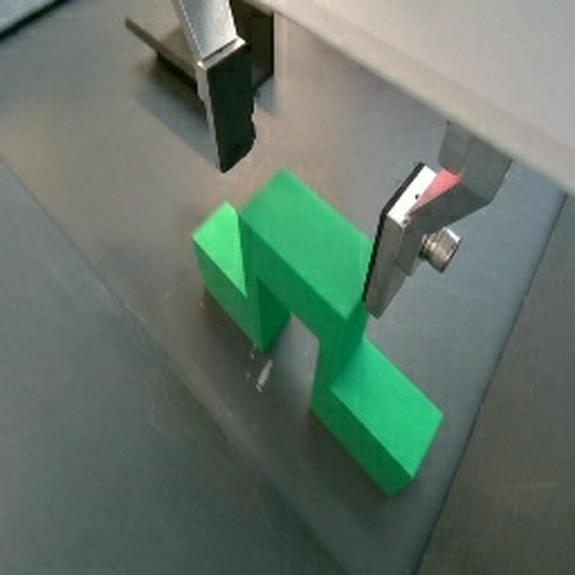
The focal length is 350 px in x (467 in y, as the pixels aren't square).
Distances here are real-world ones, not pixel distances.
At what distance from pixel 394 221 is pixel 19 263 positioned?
23.0 centimetres

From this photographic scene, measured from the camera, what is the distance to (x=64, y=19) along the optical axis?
0.410 meters

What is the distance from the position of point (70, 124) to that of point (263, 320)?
264mm

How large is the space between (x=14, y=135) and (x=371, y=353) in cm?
35.8

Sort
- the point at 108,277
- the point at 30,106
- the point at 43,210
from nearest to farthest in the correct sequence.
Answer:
1. the point at 108,277
2. the point at 43,210
3. the point at 30,106

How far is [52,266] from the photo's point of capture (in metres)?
0.233

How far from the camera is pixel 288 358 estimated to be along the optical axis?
0.236 metres

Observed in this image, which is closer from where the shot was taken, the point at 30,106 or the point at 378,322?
the point at 378,322

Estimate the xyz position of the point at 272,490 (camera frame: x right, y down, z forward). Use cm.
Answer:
(-0.5, 8.7, 20.0)

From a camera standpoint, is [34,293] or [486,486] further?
[34,293]

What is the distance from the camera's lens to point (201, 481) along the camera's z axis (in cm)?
17.1

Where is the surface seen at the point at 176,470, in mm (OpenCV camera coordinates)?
(-51, 67, 170)

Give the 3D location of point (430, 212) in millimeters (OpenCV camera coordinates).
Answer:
(43, -16, 101)

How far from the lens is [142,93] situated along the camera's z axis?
1.156 feet

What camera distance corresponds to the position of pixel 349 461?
0.209 meters

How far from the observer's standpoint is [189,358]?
9.31 inches

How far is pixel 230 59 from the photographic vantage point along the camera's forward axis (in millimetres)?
145

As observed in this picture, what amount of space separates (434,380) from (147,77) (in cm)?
34.7

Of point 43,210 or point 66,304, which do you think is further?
point 43,210

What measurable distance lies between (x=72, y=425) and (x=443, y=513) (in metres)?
0.190

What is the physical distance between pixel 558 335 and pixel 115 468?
0.821ft

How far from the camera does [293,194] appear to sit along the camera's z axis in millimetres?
161

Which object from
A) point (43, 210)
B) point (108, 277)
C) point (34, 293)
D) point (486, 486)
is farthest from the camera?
point (43, 210)
